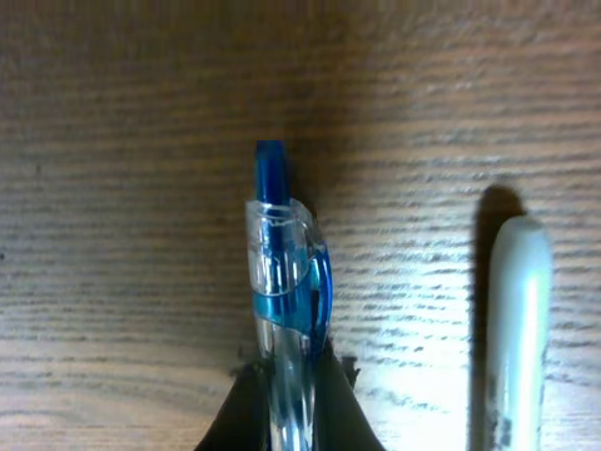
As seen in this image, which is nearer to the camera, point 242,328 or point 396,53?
point 396,53

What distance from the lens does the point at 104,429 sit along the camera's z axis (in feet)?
0.356

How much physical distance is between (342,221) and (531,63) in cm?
4.4

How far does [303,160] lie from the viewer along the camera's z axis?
7.9cm

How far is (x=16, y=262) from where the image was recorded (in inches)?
3.53

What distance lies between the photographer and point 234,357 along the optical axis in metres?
0.098

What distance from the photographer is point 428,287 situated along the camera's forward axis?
8.8 centimetres

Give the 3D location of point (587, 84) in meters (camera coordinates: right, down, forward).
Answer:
(0.051, -0.025, 0.073)

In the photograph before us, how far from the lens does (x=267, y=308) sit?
0.083m

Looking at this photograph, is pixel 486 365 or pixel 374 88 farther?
pixel 486 365

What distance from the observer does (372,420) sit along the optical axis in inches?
4.09

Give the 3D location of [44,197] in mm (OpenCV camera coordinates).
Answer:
(-54, -6, 84)

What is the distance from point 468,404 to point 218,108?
0.091m

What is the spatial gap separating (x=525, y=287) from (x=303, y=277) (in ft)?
0.139

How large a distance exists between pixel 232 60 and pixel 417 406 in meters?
0.090

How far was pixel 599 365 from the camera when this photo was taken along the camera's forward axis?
0.095m
